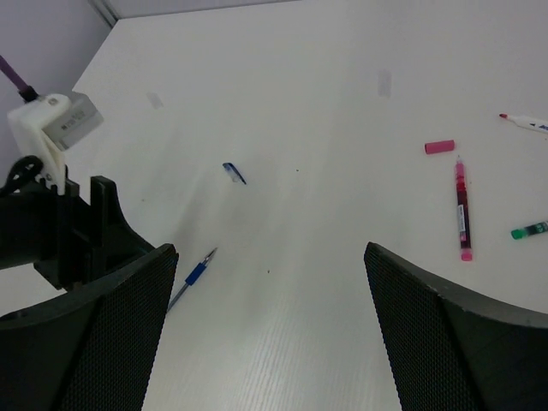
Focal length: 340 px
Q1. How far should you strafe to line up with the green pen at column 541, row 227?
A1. Right 26.1 cm

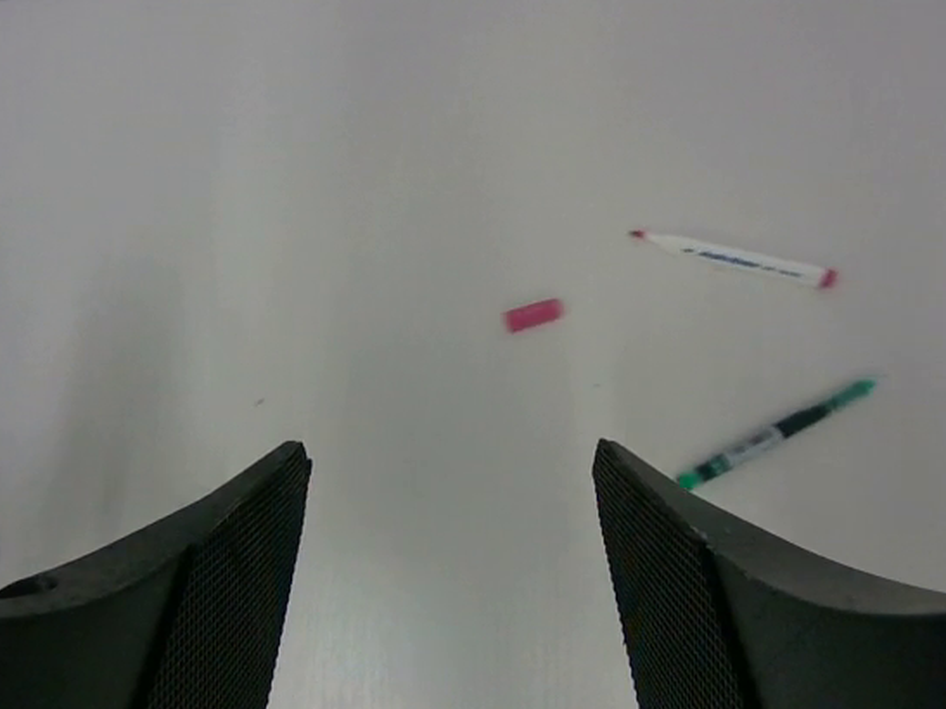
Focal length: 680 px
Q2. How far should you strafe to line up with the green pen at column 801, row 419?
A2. Right 18.5 cm

